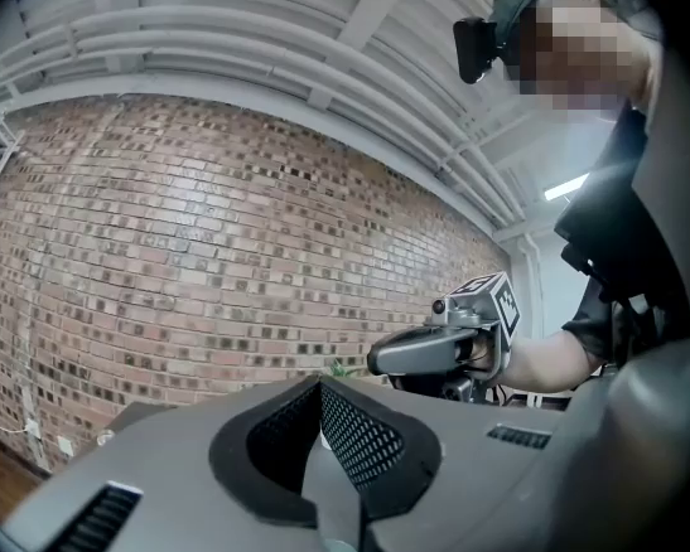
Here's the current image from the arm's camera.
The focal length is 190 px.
What's the distance to point <226, 304> from the camera position? [inches] Answer: 26.2 inches
What depth would a depth sensor at the camera report for point <252, 274>? [inches] Answer: 29.3 inches
Based on this photo, what's the distance between point <372, 180> and point <286, 308>? [inches] Answer: 40.1 inches
How far from the camera would you say point <265, 313> is? [inches] Answer: 29.2 inches
Which is at a greater distance from the camera, point <286, 308> or point <491, 238>? Answer: point <491, 238>
Need depth of point <372, 180> from the camera. [inches] Answer: 48.8 inches
